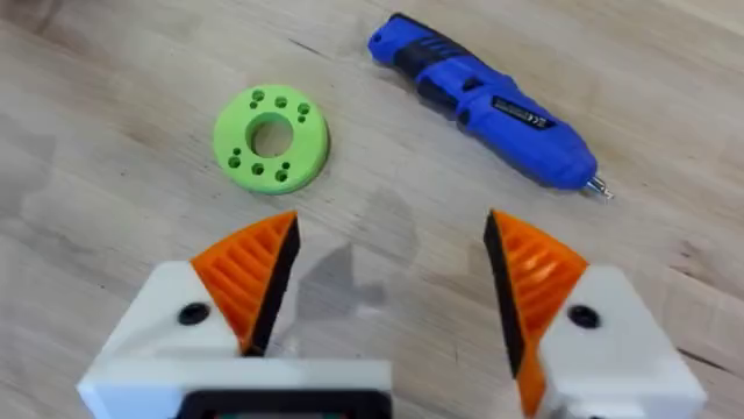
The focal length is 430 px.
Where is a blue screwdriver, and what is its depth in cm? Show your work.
Pixel: (483, 98)
Edge pixels: (381, 25), (608, 196)
Size in the image = sqrt((608 - 381)^2 + (196 - 25)^2) = 284 px
True size: about 23.2 cm
Depth = focal length * true size / size in the image = 430 * 23.2 / 284 = 35.1 cm
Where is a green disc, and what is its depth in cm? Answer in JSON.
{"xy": [270, 139], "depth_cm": 35.2}
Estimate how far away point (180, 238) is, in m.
0.34
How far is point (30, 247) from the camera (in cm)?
33.6
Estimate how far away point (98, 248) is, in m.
0.34
